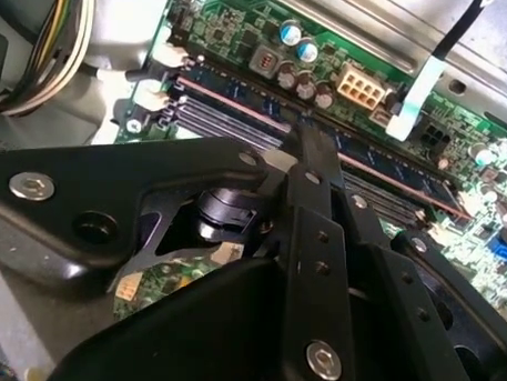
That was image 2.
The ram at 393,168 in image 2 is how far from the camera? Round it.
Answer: 0.18 metres.
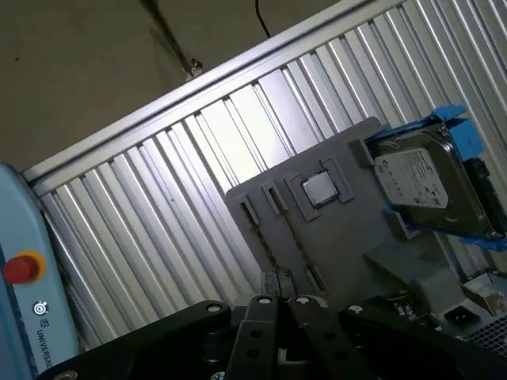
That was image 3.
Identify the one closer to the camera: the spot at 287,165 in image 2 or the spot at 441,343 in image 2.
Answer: The spot at 441,343 in image 2.
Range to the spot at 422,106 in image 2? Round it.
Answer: 0.19 metres.
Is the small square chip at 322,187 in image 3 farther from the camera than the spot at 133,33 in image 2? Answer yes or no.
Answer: Yes.
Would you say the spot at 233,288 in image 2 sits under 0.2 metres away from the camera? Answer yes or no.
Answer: Yes.
